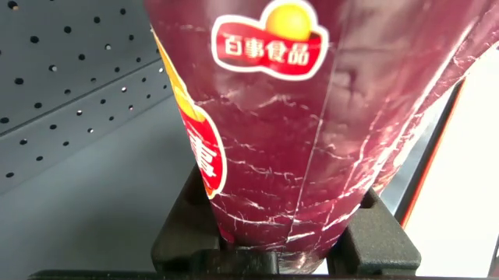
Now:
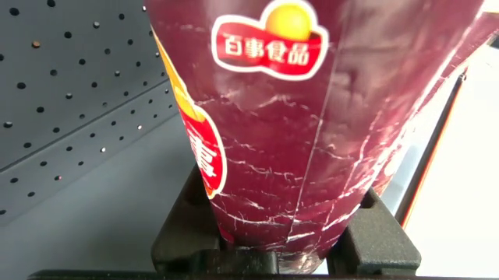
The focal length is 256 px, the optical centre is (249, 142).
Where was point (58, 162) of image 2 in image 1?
[39, 141]
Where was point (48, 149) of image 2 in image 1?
[29, 126]
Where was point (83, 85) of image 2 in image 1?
[68, 57]
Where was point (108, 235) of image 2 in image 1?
[95, 221]
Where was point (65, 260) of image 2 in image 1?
[46, 246]
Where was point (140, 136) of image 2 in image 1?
[132, 117]
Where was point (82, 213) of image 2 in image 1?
[66, 197]
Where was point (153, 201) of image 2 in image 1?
[144, 187]
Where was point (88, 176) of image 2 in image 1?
[74, 158]
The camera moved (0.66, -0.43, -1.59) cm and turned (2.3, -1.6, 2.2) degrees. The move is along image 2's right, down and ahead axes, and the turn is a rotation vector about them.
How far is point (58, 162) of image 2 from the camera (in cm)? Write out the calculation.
Same point in image 1: (39, 141)
Lens distortion: small
Corrected for the turn = (39, 141) rotated by (-2.3, 1.6, -2.2) degrees = (51, 159)
Disparity in x = 51 - 58 = -7 px, too small to triangulate
Estimated depth: about 25.0 cm
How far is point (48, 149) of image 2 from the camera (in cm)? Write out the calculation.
Same point in image 1: (29, 126)
Lens distortion: small
Corrected for the turn = (29, 126) rotated by (-2.3, 1.6, -2.2) degrees = (41, 145)
Disparity in x = 41 - 48 = -7 px, too small to triangulate
Estimated depth: about 23.8 cm
